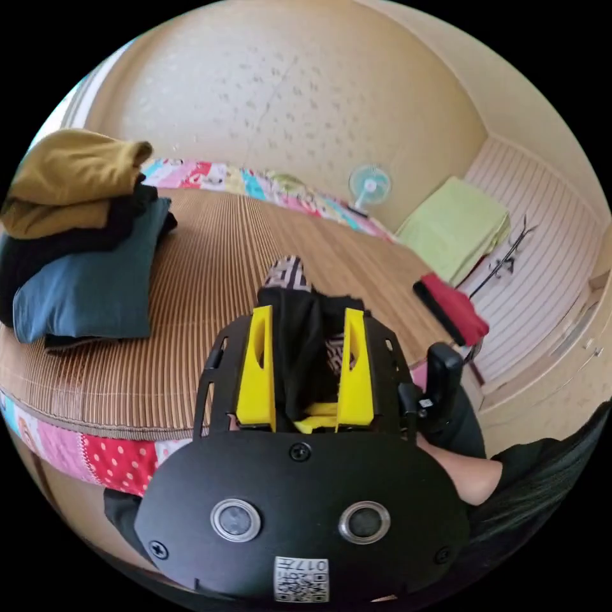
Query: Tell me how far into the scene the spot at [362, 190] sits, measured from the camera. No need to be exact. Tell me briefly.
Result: The spot at [362, 190] has a depth from the camera of 65 in.
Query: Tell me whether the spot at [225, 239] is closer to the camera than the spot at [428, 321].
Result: yes
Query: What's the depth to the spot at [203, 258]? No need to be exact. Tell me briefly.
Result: The distance from the camera to the spot at [203, 258] is 17 in.
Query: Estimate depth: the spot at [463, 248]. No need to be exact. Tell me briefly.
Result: The z-distance from the camera to the spot at [463, 248] is 75 in.
